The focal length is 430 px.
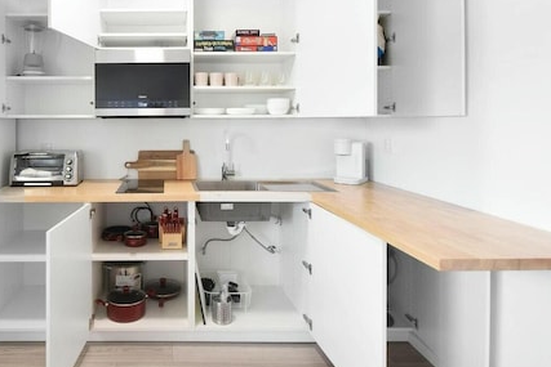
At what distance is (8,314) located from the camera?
93.3 inches

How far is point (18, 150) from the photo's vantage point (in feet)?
8.81

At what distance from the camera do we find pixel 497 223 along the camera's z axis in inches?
67.2

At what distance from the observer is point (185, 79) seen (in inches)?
96.9

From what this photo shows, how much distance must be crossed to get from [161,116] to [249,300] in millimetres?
1229

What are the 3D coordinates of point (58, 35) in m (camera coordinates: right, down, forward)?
(-1.43, -0.98, 2.68)

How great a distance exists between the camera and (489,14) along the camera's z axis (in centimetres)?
179

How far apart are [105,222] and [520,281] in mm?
2268

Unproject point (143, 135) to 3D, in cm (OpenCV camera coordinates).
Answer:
(-88, -32, 281)

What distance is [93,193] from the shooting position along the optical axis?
227cm

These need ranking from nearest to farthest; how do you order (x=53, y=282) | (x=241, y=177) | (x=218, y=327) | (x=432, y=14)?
(x=53, y=282)
(x=432, y=14)
(x=218, y=327)
(x=241, y=177)

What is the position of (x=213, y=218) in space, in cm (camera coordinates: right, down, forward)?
(-35, 19, 241)

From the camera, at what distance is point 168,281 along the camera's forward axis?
2.81 m

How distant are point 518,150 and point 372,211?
574 millimetres

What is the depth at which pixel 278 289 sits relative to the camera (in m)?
2.95

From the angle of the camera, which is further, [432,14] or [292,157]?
[292,157]

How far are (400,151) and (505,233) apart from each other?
3.31 ft

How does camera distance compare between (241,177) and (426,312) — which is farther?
(241,177)

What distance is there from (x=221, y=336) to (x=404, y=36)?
1.88 m

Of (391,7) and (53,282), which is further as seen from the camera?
(391,7)

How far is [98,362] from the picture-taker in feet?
7.13

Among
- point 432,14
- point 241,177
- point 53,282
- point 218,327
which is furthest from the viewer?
point 241,177

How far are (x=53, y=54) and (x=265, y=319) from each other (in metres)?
2.15
